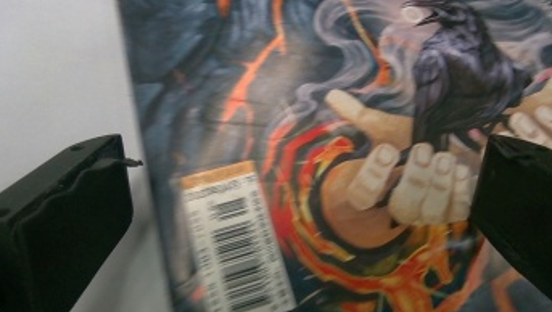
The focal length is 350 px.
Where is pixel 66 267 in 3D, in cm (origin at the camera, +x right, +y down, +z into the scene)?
(-3.9, 2.1, 6.5)

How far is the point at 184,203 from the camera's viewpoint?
0.299 ft

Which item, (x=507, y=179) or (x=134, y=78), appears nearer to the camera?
(x=507, y=179)

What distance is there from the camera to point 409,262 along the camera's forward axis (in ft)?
0.291

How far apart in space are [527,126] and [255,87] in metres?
0.085

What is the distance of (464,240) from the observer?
0.092 m

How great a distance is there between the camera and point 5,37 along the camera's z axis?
0.378 ft

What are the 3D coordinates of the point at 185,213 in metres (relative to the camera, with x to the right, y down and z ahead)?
(-0.023, 0.015, 0.090)

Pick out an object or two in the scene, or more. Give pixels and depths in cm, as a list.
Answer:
- barcode sticker [235, 246]: 8.8 cm
- magazine [356, 143]: 9.9 cm

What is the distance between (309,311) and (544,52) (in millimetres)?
117

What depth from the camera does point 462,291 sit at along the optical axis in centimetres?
8.7

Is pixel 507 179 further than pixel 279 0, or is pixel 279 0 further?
pixel 279 0

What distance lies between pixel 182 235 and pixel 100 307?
0.087ft

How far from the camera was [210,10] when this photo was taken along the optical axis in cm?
11.3

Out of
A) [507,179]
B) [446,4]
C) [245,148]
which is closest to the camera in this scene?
[507,179]

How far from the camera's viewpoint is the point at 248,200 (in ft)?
0.303

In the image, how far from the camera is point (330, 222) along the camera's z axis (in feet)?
0.299
